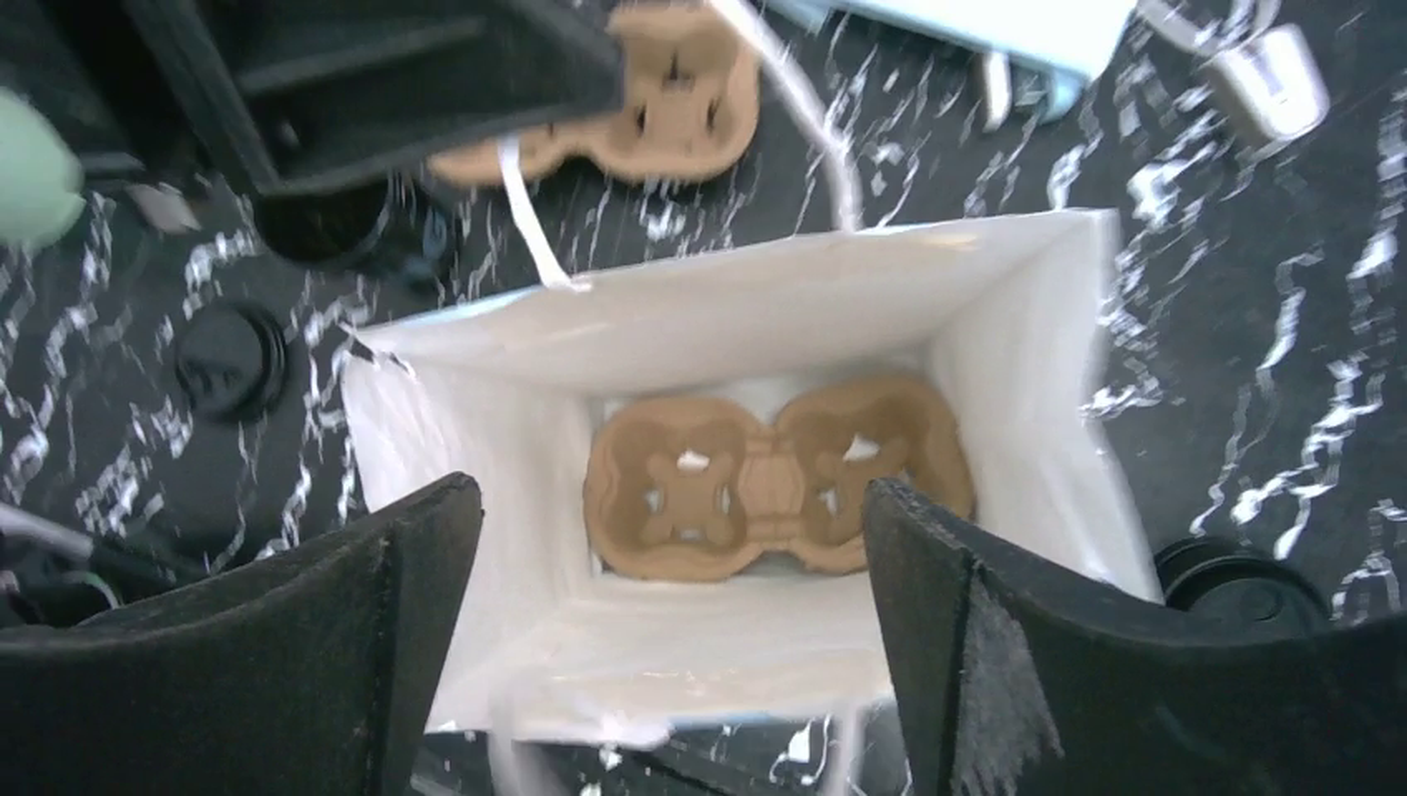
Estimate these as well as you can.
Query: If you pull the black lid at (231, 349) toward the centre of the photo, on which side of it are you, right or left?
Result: right
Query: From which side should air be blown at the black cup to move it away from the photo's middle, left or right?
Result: right
